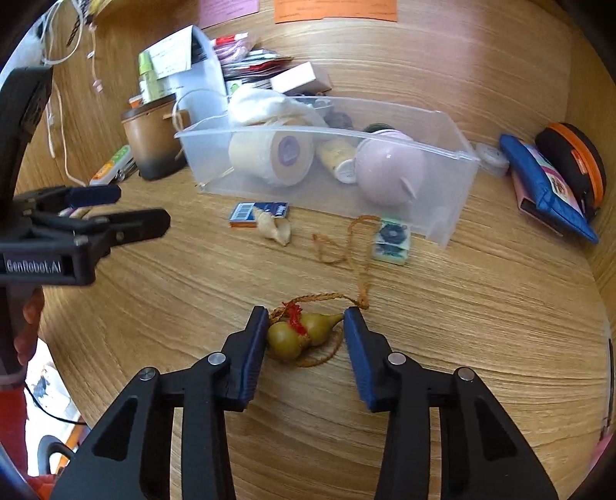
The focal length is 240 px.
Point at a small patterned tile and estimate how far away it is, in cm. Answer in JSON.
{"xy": [391, 240], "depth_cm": 15.6}
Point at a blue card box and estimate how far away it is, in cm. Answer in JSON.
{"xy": [244, 213], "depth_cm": 19.5}
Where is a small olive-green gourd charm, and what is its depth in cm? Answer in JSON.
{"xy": [304, 340], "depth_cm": 11.0}
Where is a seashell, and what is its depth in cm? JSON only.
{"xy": [275, 227], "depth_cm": 17.4}
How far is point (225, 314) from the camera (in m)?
0.136
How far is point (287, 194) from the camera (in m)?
0.198
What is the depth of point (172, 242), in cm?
18.6
